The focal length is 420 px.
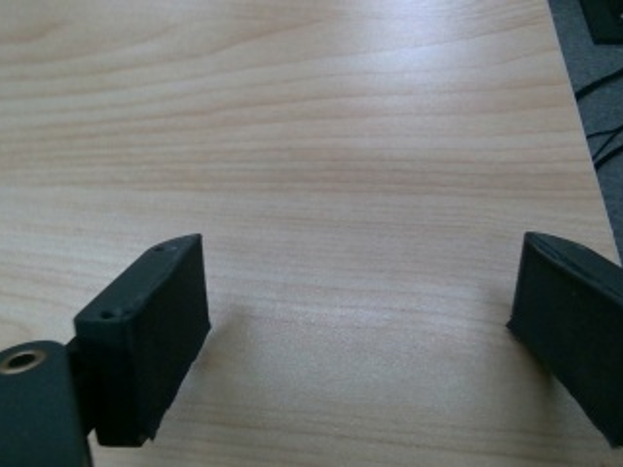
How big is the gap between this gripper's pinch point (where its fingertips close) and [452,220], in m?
0.03

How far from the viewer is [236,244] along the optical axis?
0.394 feet

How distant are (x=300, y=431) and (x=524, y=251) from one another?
62 millimetres

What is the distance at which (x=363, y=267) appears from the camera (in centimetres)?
11.3

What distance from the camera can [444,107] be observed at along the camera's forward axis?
138 mm

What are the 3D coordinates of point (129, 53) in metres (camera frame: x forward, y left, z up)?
(0.168, 0.071, 0.071)

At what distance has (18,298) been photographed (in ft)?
0.39

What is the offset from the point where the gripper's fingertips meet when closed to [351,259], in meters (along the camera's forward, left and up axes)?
(0.002, 0.002, -0.001)

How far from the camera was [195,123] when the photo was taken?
14.5 centimetres

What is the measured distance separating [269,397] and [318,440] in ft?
0.05

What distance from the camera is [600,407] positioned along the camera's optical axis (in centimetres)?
6.5

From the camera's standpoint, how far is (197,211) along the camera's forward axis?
12.7 centimetres

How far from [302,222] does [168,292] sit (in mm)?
54

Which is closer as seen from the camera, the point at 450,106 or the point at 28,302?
the point at 28,302

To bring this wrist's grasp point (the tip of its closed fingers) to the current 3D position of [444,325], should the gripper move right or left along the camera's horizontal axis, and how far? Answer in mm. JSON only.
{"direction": "right", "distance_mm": 20}

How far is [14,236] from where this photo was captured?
0.13 meters

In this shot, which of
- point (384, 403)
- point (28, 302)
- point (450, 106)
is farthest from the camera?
point (450, 106)

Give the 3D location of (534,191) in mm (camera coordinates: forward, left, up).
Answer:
(119, -64, 12)

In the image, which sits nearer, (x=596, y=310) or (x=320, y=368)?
(x=596, y=310)

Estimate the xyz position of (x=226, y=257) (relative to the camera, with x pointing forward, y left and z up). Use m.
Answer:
(0.118, 0.023, -0.007)

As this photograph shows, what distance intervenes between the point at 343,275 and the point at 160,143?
0.08 m

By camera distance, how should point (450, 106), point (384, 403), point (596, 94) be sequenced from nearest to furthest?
point (384, 403) < point (450, 106) < point (596, 94)

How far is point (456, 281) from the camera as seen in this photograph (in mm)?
108

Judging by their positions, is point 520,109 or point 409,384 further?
point 520,109

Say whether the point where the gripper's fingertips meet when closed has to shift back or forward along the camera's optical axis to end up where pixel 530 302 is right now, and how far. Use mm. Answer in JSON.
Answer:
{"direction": "back", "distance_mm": 31}

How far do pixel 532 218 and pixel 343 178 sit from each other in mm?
55

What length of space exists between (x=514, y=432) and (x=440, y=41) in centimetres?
13.1
